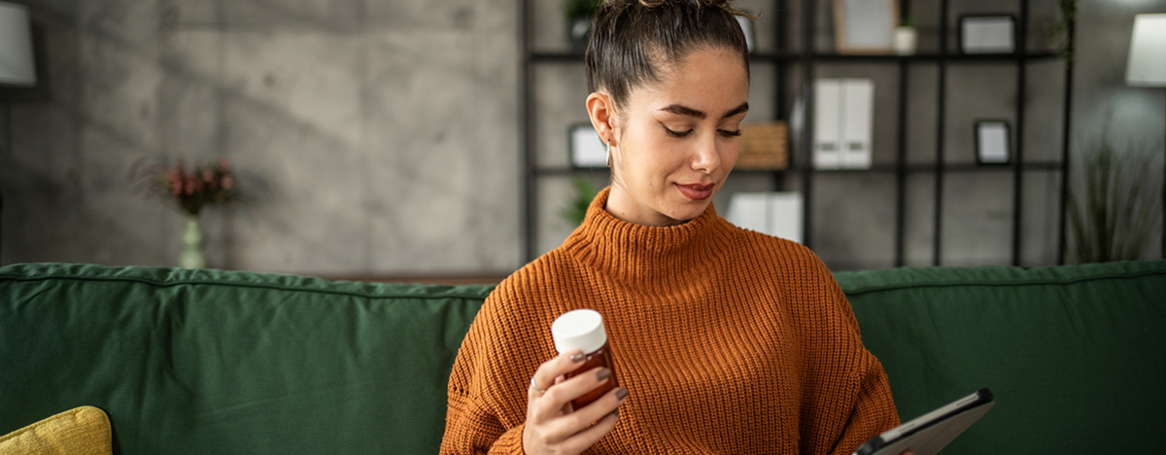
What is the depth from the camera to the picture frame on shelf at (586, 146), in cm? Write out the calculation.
Opposite edges: (588, 124), (588, 168)
True span across the view ≈ 19.9 cm
Apparent span = 168 - 124 = 44 px
Focal length ≈ 680 px
Depth = focal length · true span / apparent span = 680 · 19.9 / 44 = 307.5 cm
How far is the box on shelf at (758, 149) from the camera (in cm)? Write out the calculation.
Opposite edges: (739, 148), (789, 147)
True span across the view ≈ 21.5 cm
Apparent span = √((789 - 739)² + (148 - 147)²) = 50 px
Depth = focal length · true span / apparent span = 680 · 21.5 / 50 = 292.4 cm
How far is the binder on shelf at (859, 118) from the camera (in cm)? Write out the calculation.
Opposite edges: (857, 78), (856, 169)
True span across the view ≈ 39.0 cm
Apparent span = √((857 - 856)² + (169 - 78)²) = 91 px
Depth = focal length · true span / apparent span = 680 · 39.0 / 91 = 291.4 cm
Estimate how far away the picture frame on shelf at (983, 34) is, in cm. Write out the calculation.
Opposite edges: (959, 34), (1015, 34)
True span across the view ≈ 25.5 cm
Apparent span = 1015 - 959 = 56 px
Depth = focal length · true span / apparent span = 680 · 25.5 / 56 = 309.6 cm
